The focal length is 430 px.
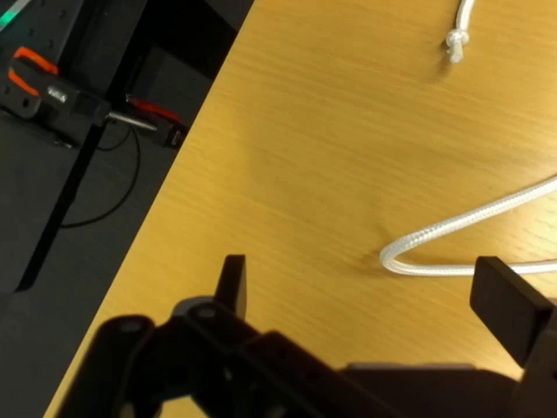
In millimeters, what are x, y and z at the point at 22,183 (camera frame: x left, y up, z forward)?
(217, 22, 364)

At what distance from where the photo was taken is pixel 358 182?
0.263 meters

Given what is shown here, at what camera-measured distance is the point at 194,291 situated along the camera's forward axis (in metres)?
0.303

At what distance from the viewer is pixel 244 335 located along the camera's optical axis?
0.101 metres

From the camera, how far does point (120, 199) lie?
58.53 inches

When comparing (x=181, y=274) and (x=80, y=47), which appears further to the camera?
(x=80, y=47)

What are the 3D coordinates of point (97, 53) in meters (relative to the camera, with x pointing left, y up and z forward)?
(0.142, 0.121, 0.334)

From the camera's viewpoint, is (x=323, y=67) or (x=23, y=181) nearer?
(x=323, y=67)

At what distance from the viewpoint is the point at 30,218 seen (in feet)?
1.182

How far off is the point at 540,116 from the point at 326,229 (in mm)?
133

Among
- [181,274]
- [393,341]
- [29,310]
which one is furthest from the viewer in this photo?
[29,310]

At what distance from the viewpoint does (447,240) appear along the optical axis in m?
0.244

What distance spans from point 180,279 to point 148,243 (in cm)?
3.8

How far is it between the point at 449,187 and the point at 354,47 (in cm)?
10.4

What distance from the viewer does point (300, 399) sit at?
0.257 feet

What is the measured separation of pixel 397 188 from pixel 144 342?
190mm

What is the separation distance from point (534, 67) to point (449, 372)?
0.666 ft

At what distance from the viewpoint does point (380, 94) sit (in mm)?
259

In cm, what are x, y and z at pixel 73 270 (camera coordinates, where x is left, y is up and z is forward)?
(77.4, -23.4, 161.6)

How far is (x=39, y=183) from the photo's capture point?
1.169 ft

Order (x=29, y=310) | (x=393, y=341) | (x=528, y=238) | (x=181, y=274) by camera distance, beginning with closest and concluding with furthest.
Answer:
(x=528, y=238)
(x=393, y=341)
(x=181, y=274)
(x=29, y=310)

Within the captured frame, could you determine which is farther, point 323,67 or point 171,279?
point 171,279

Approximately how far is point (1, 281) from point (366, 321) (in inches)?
12.39
